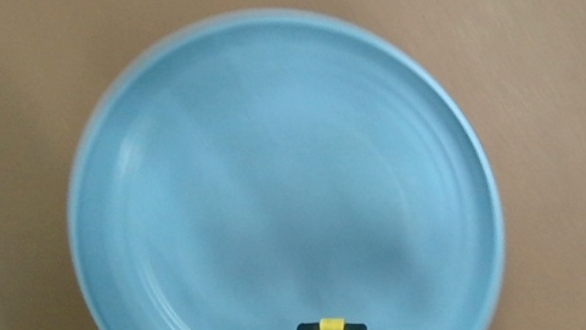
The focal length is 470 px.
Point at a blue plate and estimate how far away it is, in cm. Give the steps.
Pixel: (276, 174)
Endpoints: (70, 212), (497, 196)
Size in pixels = sqrt((497 - 70)^2 + (212 - 196)^2) = 427 px
True size ≈ 19.4 cm
Depth = focal length * true size / size in pixels = 470 * 19.4 / 427 = 21.4 cm
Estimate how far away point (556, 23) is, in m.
0.208
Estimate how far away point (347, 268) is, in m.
0.228
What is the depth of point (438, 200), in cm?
21.8
